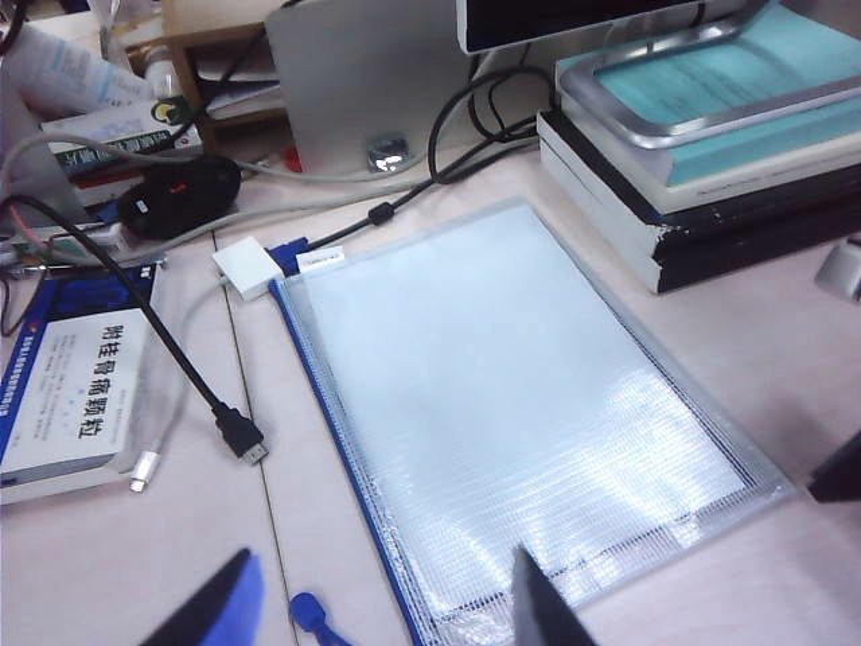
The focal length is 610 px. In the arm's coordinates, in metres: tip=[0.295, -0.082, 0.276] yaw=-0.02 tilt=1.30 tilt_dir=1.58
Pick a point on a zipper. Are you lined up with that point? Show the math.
Zipper: pixel (343, 442)
Where the gripper would land if lowered straight down: below the image
Gap right in the image ≈ -0.083 m
Gap up in the image ≈ 0.194 m
Image right, in the arm's axes = (cos(yaw), sin(yaw)) = (cos(-0.02), sin(-0.02)) = (1.000, -0.020)
Image up, in the arm's axes = (-sin(yaw), cos(yaw)) = (0.020, 1.000)
Move = gap right × image right + gap up × image up = -0.083 × (1.000, -0.020) + 0.194 × (0.020, 1.000) = (-0.079, 0.196) m
New position = tip + move = (0.295, -0.082) + (-0.079, 0.196) = (0.216, 0.114) m
Distance to move = √((-0.079)² + 0.196²) = 0.211 m
Lined up (within 0.02 m)? 0.211 ≥ 0.02, so no
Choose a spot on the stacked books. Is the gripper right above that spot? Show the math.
Stacked books: pixel (700, 148)
Where the gripper would land if lowered straight down: below the image
Gap right in the image ≈ 0.182 m
Gap up in the image ≈ 0.380 m
Image right, in the arm's axes = (cos(yaw), sin(yaw)) = (cos(-0.02), sin(-0.02)) = (1.000, -0.020)
Image up, in the arm's axes = (-sin(yaw), cos(yaw)) = (0.020, 1.000)
Move = gap right × image right + gap up × image up = 0.182 × (1.000, -0.020) + 0.380 × (0.020, 1.000) = (0.190, 0.376) m
New position = tip + move = (0.295, -0.082) + (0.190, 0.376) = (0.485, 0.294) m
Distance to move = √(0.190² + 0.376²) = 0.421 m
Lined up (within 0.02 m)? 0.421 ≥ 0.02, so no
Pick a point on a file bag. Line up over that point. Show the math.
File bag: pixel (518, 404)
Where the gripper would land if lowered straight down: below the image
Gap right in the image ≈ 0.036 m
Gap up in the image ≈ 0.224 m
Image right, in the arm's axes = (cos(yaw), sin(yaw)) = (cos(-0.02), sin(-0.02)) = (1.000, -0.020)
Image up, in the arm's axes = (-sin(yaw), cos(yaw)) = (0.020, 1.000)
Move = gap right × image right + gap up × image up = 0.036 × (1.000, -0.020) + 0.224 × (0.020, 1.000) = (0.040, 0.223) m
New position = tip + move = (0.295, -0.082) + (0.040, 0.223) = (0.335, 0.141) m
Distance to move = √(0.040² + 0.223²) = 0.227 m
Lined up already (within 0.02 m)? 0.227 ≥ 0.02, so no
